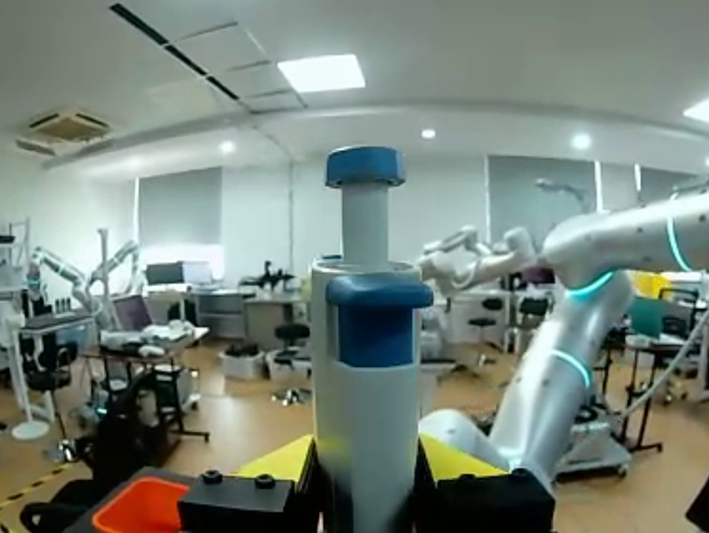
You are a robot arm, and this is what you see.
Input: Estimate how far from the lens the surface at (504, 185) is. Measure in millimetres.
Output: 5023 millimetres.
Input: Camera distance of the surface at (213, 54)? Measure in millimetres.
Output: 2431 millimetres.
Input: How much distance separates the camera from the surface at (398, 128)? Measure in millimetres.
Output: 4104 millimetres.
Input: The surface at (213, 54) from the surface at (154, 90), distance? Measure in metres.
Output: 0.798 metres.
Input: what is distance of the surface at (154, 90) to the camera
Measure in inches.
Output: 112.2 inches.
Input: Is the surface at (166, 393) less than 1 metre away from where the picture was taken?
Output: Nope.
